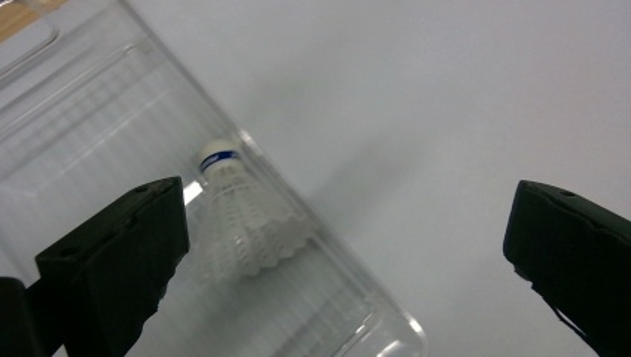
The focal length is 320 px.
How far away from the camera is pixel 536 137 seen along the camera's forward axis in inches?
8.91

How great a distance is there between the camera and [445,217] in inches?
8.38

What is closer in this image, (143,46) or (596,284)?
(596,284)

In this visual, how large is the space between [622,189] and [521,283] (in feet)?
0.330

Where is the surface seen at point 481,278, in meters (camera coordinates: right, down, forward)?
(0.106, 0.064, 0.206)

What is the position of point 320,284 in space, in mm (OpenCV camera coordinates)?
(3, 66, 201)

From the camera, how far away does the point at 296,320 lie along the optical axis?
19.6 cm

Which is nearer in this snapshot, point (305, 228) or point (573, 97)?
point (305, 228)

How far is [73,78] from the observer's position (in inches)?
8.76

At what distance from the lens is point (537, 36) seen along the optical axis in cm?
24.3

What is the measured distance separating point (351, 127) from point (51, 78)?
8.30 inches

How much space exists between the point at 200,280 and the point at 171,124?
4.15 inches

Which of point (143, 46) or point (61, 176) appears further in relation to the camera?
point (143, 46)

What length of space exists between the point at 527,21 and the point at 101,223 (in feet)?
0.991

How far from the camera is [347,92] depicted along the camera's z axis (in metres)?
0.229

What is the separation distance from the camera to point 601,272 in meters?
0.064

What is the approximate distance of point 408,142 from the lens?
0.223 meters

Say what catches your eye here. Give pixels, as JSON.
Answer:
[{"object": "clear tray", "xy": [90, 127]}]
